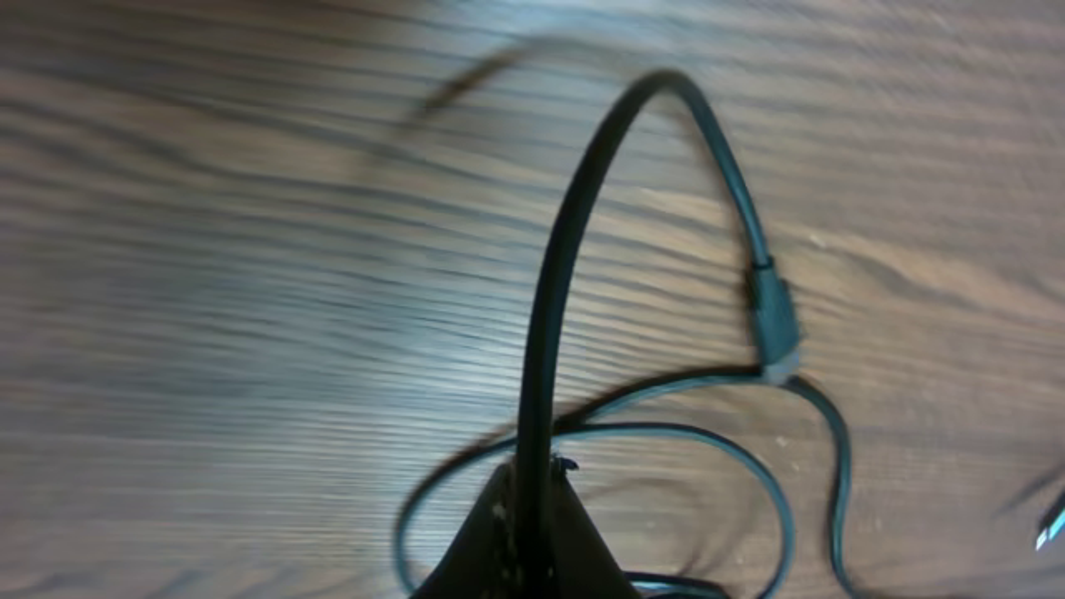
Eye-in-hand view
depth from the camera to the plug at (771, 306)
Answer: 16.2 centimeters
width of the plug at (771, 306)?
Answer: 1.4 centimeters
